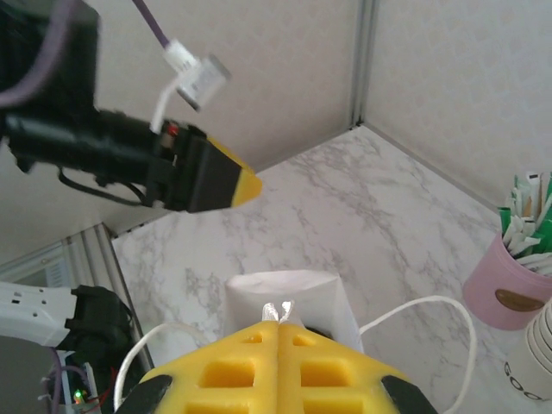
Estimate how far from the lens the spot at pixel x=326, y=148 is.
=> Roughly 88.4 cm from the viewpoint.
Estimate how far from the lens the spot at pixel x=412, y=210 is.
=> Roughly 71.9 cm from the viewpoint.
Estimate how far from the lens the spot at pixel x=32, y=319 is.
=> Roughly 41.3 cm from the viewpoint.
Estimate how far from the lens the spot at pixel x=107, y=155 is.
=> Roughly 27.0 cm from the viewpoint.
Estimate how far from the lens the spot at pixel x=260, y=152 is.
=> Roughly 88.8 cm from the viewpoint.
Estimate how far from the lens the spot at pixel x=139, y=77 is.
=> Roughly 61.1 cm from the viewpoint.
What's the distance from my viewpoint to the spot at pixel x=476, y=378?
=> Close to 49.2 cm.
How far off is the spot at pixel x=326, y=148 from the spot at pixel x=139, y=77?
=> Approximately 47.3 cm.
